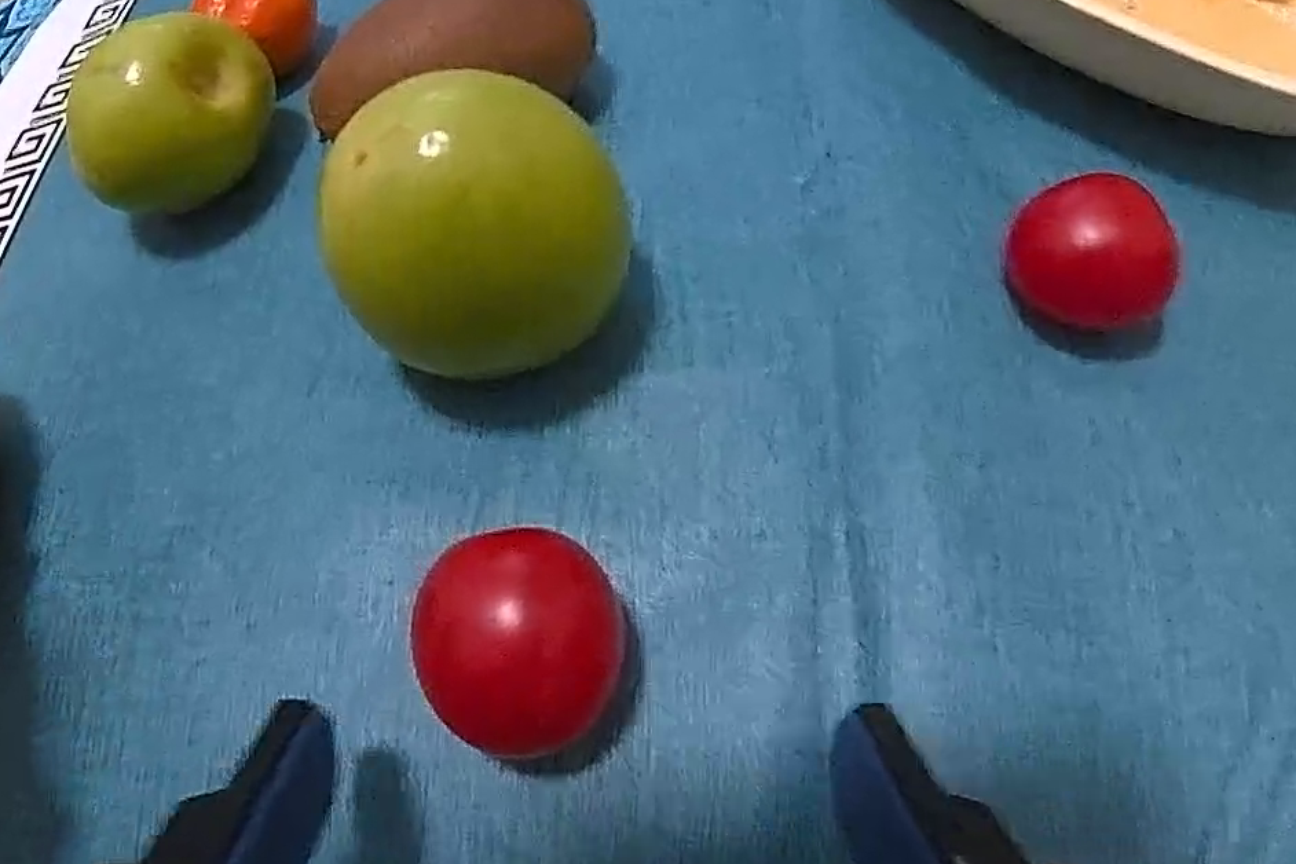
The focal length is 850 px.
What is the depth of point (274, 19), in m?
0.187
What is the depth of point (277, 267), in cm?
17.8
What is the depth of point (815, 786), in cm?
11.9
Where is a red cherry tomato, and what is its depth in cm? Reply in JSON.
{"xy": [517, 636], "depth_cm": 11.2}
